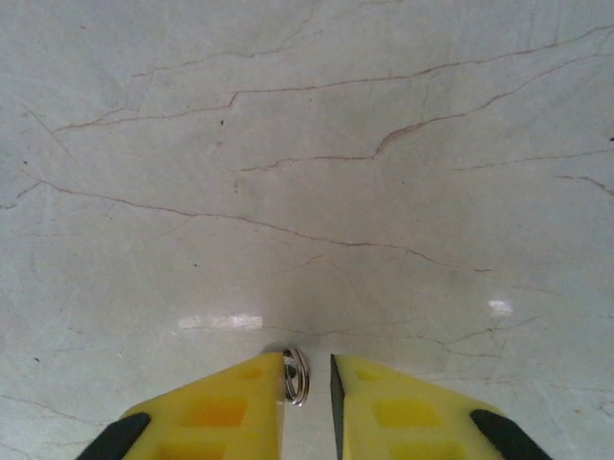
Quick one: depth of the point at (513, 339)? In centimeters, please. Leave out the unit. 9.1
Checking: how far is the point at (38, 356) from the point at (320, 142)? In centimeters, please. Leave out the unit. 11.7
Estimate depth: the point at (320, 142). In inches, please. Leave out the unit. 3.3
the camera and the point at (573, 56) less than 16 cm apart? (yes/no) Yes
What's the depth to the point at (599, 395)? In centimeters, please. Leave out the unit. 9.1
